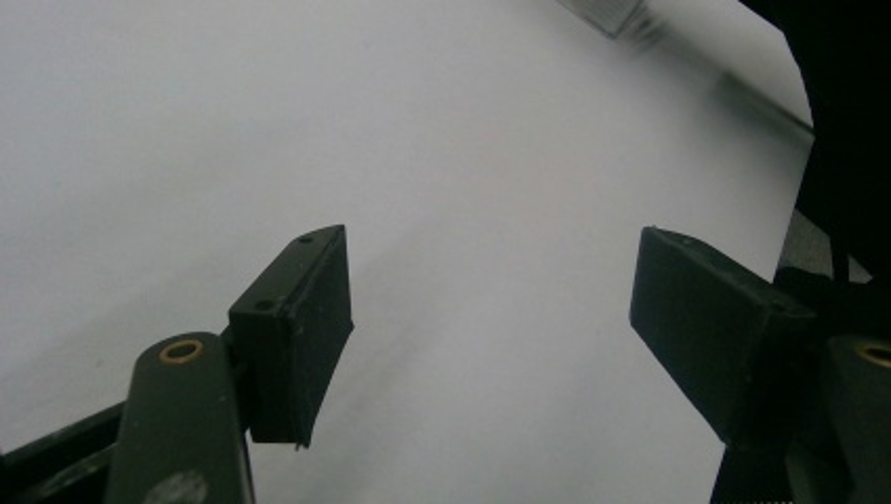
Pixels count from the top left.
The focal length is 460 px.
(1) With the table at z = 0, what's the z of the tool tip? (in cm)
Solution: 6.8 centimetres
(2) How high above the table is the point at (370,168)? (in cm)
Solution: 0.0 centimetres
